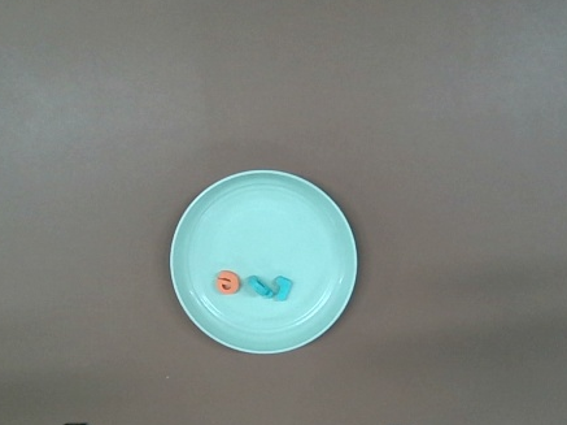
the green plate width, estimated (inches):
7.8
